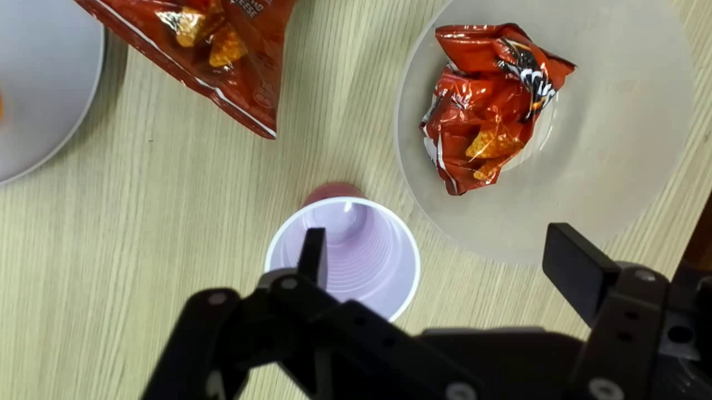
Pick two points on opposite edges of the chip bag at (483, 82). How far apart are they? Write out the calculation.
Real size: about 11.2 cm
Edge pixels: (434, 161), (519, 27)
Size in the image = sqrt((519 - 434)^2 + (161 - 27)^2) = 159 px
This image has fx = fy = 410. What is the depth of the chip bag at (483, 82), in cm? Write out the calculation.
Distance = focal length * real size / size in the image = 410 * 11.2 / 159 = 28.9 cm
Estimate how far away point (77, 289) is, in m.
0.357
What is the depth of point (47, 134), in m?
0.316
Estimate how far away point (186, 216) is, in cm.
34.8
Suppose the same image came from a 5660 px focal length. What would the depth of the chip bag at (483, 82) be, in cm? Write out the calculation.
Distance = focal length * real size / size in the image = 5660 * 11.2 / 159 = 398.7 cm
